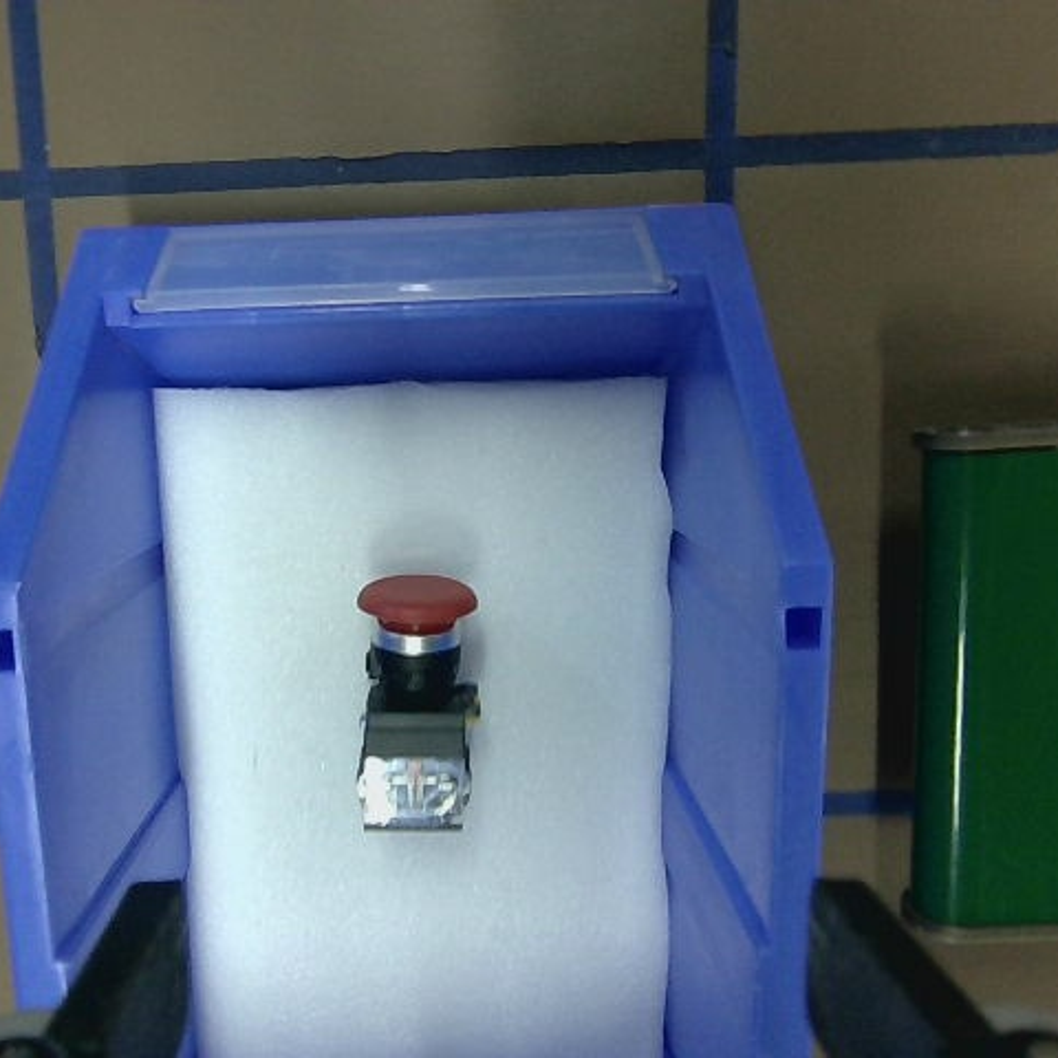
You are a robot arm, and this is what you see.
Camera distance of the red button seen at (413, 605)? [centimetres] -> 31.6 centimetres
